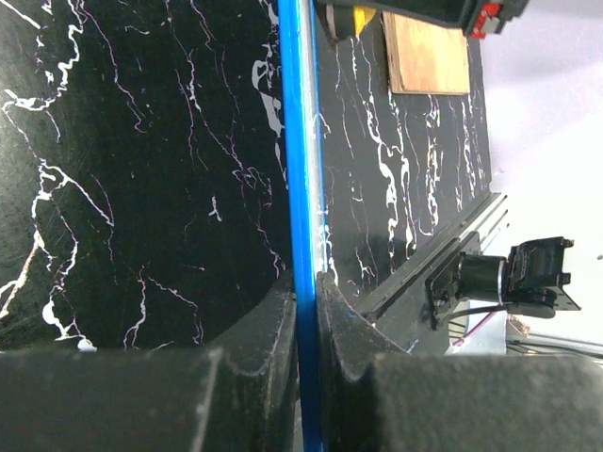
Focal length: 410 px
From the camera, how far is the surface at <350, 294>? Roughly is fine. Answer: 36 centimetres
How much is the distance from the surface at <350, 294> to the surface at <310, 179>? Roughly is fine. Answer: 26 centimetres
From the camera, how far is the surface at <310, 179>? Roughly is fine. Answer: 12 centimetres
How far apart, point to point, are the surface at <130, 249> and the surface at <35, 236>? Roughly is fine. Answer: 4 centimetres
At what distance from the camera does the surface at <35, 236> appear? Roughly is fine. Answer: 17 centimetres
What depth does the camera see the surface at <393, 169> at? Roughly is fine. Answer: 42 centimetres
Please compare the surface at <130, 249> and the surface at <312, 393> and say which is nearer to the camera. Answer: the surface at <312, 393>
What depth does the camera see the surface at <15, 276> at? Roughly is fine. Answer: 17 centimetres
